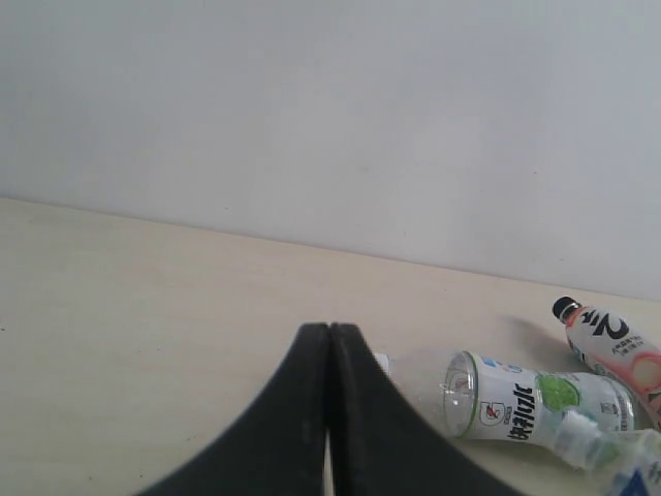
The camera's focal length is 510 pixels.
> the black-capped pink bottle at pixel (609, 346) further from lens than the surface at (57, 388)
Yep
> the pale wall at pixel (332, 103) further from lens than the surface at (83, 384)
Yep
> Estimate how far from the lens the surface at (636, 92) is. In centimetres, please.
63.7 cm
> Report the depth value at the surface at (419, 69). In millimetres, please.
610 mm
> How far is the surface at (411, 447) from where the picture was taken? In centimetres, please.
6.9 cm
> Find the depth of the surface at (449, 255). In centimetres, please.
73.7 cm
